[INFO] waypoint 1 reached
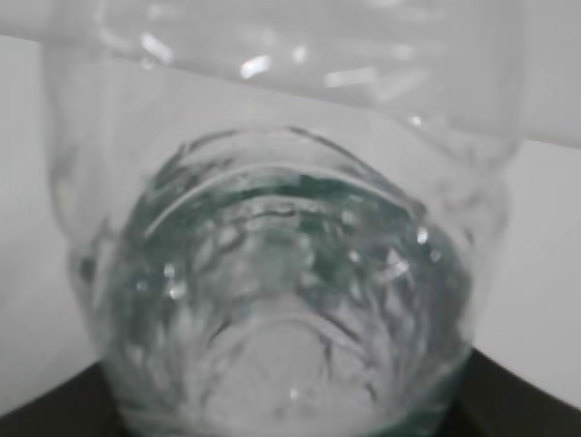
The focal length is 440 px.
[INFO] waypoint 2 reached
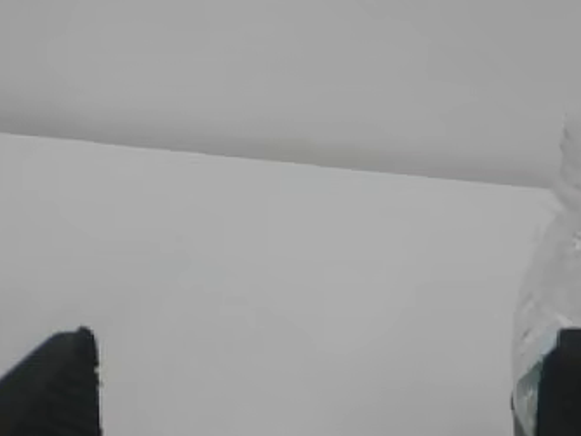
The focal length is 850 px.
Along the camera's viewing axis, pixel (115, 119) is 669mm out.
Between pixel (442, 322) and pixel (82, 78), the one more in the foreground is pixel (442, 322).
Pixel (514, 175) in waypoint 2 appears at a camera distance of 543mm.
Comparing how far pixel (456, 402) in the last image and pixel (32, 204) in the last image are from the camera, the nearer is pixel (456, 402) in the last image.
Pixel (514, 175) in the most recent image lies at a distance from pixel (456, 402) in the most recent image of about 210mm.
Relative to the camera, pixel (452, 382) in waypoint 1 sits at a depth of 74mm.
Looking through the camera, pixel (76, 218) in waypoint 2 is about 569mm away.
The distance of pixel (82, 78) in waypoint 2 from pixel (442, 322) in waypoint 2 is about 368mm.
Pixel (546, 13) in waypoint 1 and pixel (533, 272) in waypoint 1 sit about 232mm from each other.
